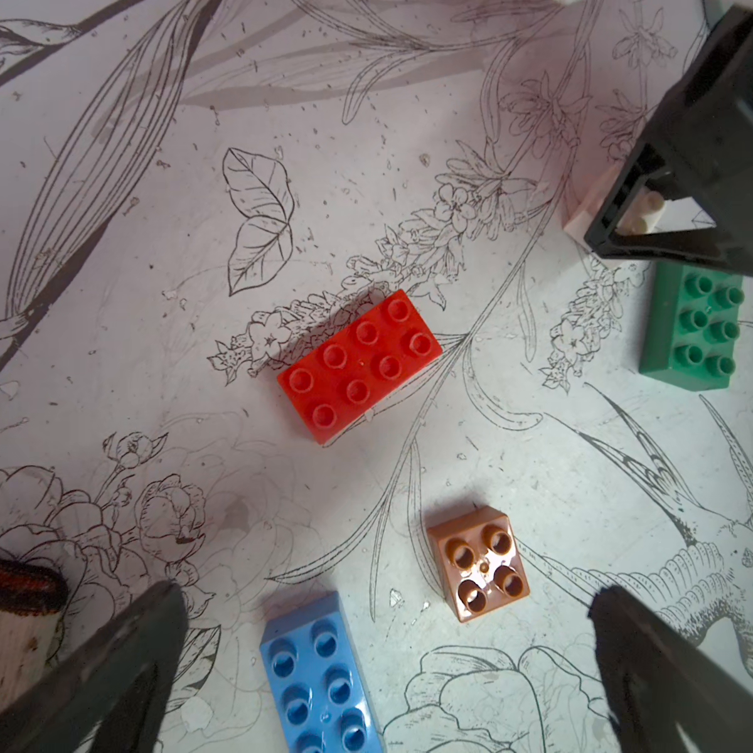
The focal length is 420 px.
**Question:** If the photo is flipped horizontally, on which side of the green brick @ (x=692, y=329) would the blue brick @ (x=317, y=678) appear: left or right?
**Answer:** Right

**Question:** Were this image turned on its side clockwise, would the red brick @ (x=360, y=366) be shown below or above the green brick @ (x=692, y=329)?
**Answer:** Above

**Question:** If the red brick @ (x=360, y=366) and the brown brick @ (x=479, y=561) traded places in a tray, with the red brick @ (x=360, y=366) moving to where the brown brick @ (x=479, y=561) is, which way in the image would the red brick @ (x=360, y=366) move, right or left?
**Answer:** Right

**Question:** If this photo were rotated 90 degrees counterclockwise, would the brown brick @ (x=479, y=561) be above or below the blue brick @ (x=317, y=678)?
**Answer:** Above

